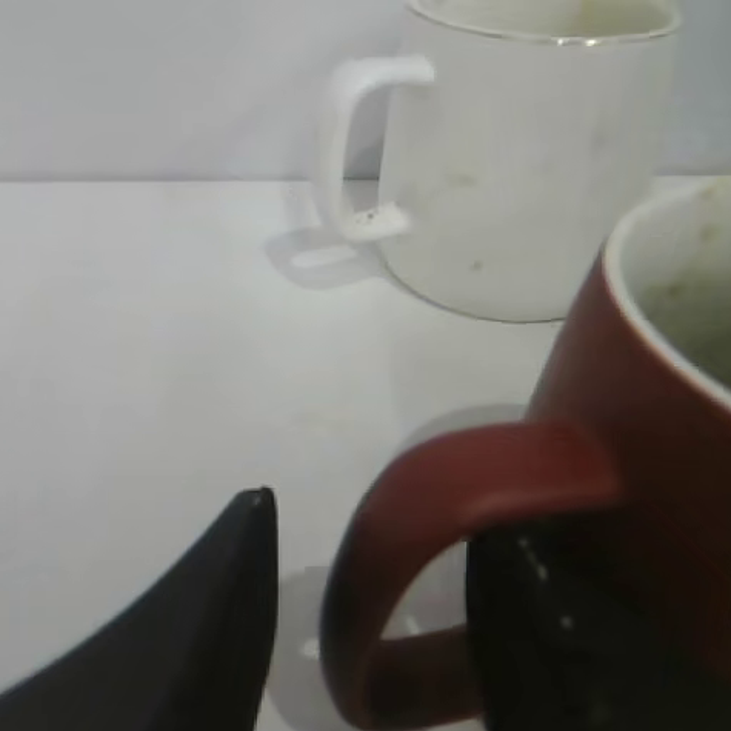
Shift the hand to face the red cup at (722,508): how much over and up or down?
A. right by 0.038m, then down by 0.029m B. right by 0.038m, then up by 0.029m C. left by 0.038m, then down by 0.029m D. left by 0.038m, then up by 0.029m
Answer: B. right by 0.038m, then up by 0.029m
